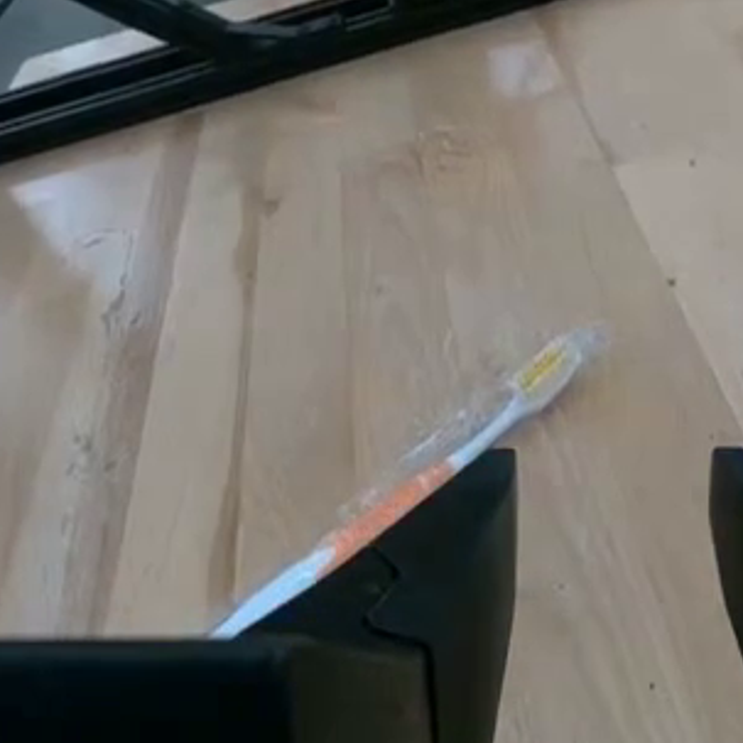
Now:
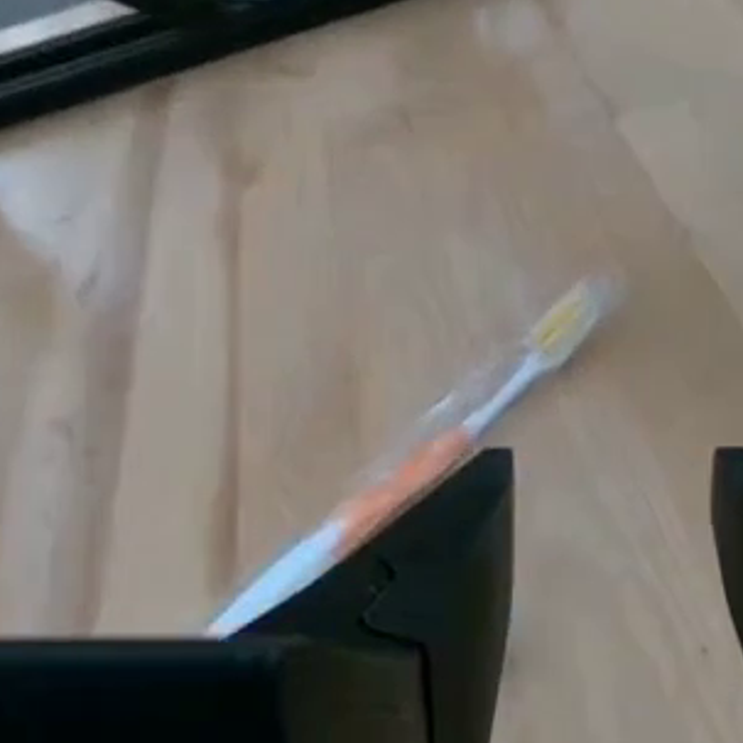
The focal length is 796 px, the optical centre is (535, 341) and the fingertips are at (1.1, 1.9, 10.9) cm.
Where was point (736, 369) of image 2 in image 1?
[707, 419]
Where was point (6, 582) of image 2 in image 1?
[24, 588]
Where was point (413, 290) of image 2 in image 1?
[412, 327]
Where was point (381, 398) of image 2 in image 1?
[375, 430]
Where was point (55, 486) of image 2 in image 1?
[75, 498]
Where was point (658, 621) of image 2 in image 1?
[613, 659]
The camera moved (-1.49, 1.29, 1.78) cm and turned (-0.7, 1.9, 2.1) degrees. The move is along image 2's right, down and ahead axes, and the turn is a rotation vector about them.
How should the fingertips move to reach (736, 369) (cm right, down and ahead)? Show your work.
Same point in image 1: (707, 419)
Lens distortion: small
With the camera's turn undone = (707, 419) rotated by (0.7, -1.9, -2.1) degrees = (682, 403)
Shift in x = 682 − 736 = -54 px
Pixels from centre = 682 − 535 = 147 px
Depth = (focal length × move right − pixels from centre × move ahead) ÷ shift = (796 × (-1.49) − 147 × 1.78) ÷ (-54) = (-1186.04 − 261.66) ÷ (-54) = -1447.7 ÷ (-54) = 26.8 cm
Right of the camera = (x − centre x) × depth ÷ focal length = (736 − 535) × 26.8 ÷ 796 = 6.8 cm
Down from the camera = (y − centre y) × depth ÷ focal length = (369 − 341) × 26.8 ÷ 796 = 0.9 cm
From the fingertips = (right, down, depth) − fingertips = (6.8, 0.9, 26.8) − (1.1, 1.9, 10.9) = (5.7, -1.0, 15.9) cm
Between the fingers? no
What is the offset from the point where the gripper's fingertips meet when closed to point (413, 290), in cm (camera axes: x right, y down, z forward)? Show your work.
Same point in image 1: (412, 327)
Lens distortion: small
With the camera's turn undone = (412, 327) rotated by (0.7, -1.9, -2.1) degrees = (384, 322)
Shift in y = 322 − 290 = 32 px
Pixels from centre = 322 − 341 = -19 px
Depth = (focal length × move down − pixels from centre × move ahead) ÷ shift = (796 × 1.29 − (-19) × 1.78) ÷ 32 = (1026.84 − (-33.82)) ÷ 32 = 1060.66 ÷ 32 = 33.1 cm
Right of the camera = (x − centre x) × depth ÷ focal length = (413 − 535) × 33.1 ÷ 796 = -5.1 cm
Down from the camera = (y − centre y) × depth ÷ focal length = (290 − 341) × 33.1 ÷ 796 = -2.1 cm
From the fingertips = (right, down, depth) − fingertips = (-5.1, -2.1, 33.1) − (1.1, 1.9, 10.9) = (-6.2, -4.0, 22.2) cm
Between the fingers? no
